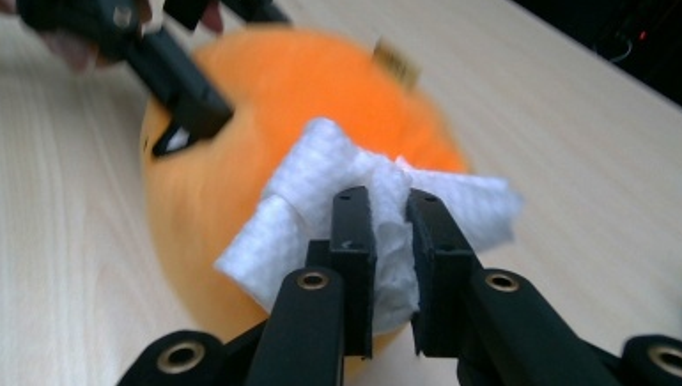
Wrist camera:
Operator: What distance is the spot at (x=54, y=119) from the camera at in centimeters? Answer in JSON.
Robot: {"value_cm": 23.3}
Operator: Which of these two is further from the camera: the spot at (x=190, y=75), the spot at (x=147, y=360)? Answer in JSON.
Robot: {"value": "spot at (x=190, y=75)"}
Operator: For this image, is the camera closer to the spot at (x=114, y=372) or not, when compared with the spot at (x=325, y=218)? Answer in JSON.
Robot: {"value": false}
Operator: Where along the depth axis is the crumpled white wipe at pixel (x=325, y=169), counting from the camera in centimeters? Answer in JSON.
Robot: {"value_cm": 9.7}
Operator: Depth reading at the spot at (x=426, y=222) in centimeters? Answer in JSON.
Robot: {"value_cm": 8.3}
